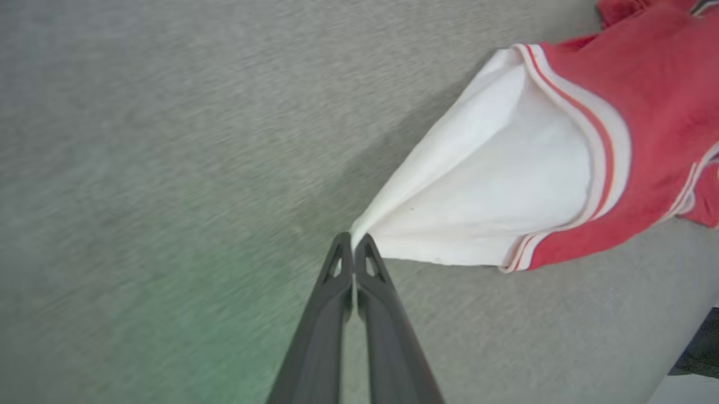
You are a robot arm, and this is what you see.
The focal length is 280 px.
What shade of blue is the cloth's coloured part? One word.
Red
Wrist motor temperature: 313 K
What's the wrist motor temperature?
313 K
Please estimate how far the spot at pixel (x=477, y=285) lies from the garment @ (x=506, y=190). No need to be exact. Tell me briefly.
roughly 2 inches
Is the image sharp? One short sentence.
It is somewhat soft, with the gripper jaws blurred.
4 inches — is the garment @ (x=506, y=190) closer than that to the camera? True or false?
false
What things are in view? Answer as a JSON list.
["red and white cloth", "gripper jaws", "grey surface"]
